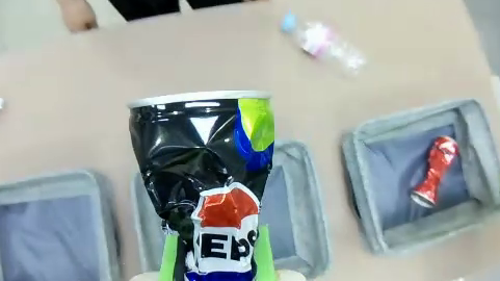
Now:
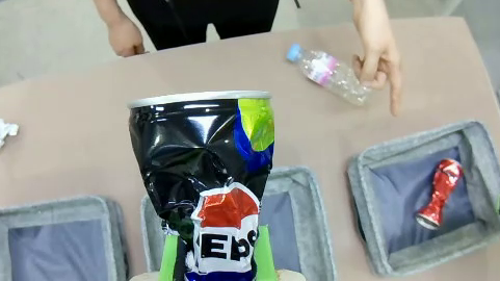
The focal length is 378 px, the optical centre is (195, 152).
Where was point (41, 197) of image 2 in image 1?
[27, 172]
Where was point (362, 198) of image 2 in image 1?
[357, 173]
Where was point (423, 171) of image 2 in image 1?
[418, 147]
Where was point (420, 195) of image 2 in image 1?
[415, 171]
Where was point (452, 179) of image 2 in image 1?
[448, 157]
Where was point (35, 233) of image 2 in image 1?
[23, 209]
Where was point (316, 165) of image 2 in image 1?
[310, 139]
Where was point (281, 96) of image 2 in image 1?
[275, 68]
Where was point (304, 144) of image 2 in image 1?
[298, 117]
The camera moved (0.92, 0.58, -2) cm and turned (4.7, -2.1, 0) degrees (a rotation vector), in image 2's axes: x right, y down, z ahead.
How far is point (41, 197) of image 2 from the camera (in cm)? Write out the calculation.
Same point in image 1: (27, 172)
Lens distortion: too large to triangulate
Depth by eye ~ 69.6 cm
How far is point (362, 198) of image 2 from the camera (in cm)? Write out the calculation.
Same point in image 1: (357, 173)
Lens distortion: too large to triangulate
Depth by eye ~ 58.4 cm
